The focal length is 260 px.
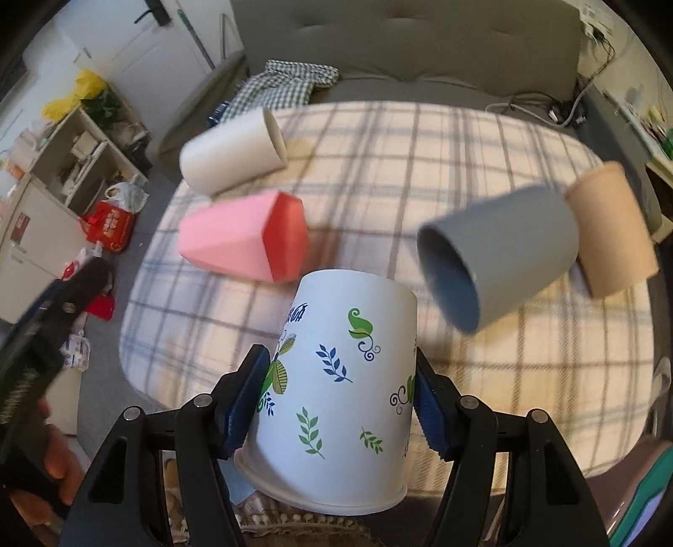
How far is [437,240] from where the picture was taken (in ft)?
0.521

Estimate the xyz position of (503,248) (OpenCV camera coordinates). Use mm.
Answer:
(83, -17, 109)

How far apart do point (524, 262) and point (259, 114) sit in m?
0.239

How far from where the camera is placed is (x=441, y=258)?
171mm

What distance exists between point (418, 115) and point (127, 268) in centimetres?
140.4

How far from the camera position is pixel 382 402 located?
0.252ft

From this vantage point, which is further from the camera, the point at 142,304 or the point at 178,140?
the point at 178,140

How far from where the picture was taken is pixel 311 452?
6.5cm

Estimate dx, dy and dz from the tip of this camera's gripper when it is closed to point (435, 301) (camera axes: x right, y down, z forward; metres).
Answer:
(0.068, -0.024, 0.043)

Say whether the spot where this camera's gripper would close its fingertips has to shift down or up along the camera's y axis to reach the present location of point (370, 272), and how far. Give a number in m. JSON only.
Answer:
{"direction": "up", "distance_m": 0.044}

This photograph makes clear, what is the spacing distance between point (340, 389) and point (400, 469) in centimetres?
4.1

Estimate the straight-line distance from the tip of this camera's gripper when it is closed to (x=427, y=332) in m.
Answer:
0.071

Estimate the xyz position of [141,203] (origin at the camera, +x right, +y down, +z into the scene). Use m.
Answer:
(-1.169, -0.471, 1.170)

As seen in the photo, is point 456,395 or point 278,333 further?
point 278,333

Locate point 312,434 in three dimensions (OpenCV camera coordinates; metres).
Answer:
(-0.007, 0.045, 0.068)

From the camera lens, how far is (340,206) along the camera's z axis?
0.720ft

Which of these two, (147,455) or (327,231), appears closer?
(147,455)

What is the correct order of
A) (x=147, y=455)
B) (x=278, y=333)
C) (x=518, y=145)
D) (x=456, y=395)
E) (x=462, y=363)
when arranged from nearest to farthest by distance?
(x=147, y=455), (x=456, y=395), (x=462, y=363), (x=278, y=333), (x=518, y=145)

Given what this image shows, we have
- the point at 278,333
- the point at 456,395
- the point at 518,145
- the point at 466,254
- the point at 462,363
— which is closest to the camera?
the point at 456,395

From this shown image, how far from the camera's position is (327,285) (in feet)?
0.314

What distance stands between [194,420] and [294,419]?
3.1cm

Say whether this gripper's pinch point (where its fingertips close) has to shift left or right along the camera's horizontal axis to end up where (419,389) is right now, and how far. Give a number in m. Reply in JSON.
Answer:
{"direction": "right", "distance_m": 0.030}

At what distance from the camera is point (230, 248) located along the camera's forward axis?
163 millimetres

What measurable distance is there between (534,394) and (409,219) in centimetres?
17.0

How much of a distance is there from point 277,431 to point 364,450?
28mm

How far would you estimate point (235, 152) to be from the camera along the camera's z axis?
0.209 metres

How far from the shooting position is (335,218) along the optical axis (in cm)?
21.6
